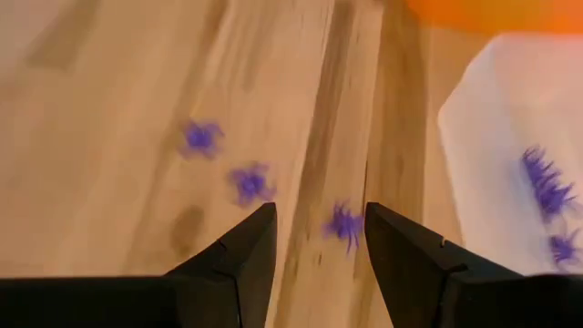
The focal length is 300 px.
the spot at pixel <347, 206> observed depth = 20.1 cm.
the spot at pixel <105, 64> vs the spot at pixel <499, 46> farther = The spot at pixel <105, 64>.
direct distance the spot at pixel <347, 206>–the spot at pixel <499, 46> = 13.9 cm.
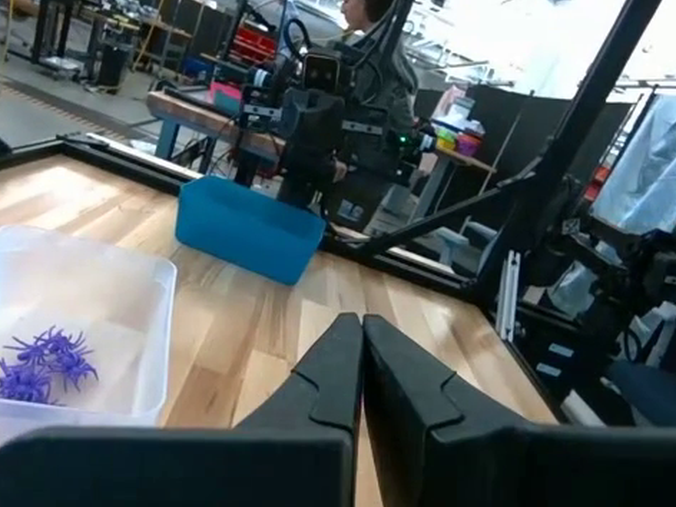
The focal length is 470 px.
the spot at pixel <294, 363> observed depth = 43.5 cm.
the spot at pixel <526, 68> vs the spot at pixel <461, 218> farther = The spot at pixel <526, 68>.
direct distance the spot at pixel <351, 269>–the spot at pixel <461, 218> = 19.6 cm.
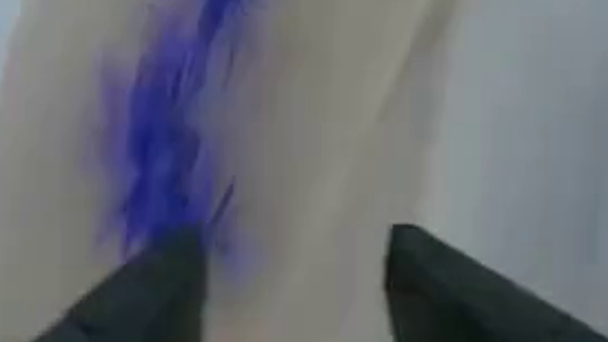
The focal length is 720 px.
the spot at pixel <320, 232> observed depth = 17.5 cm.
direct distance the spot at pixel <203, 3>–the spot at pixel <491, 147> = 8.2 cm.
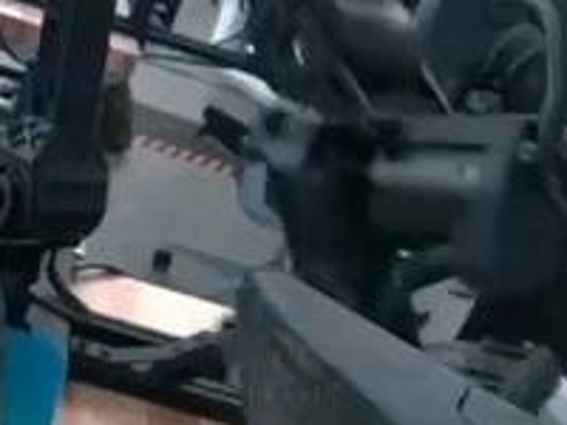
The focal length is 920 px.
the spot at pixel <500, 69> observed depth = 218.4 cm.
direct distance the spot at pixel <412, 208>–the spot at pixel <395, 386> = 36.8 cm.
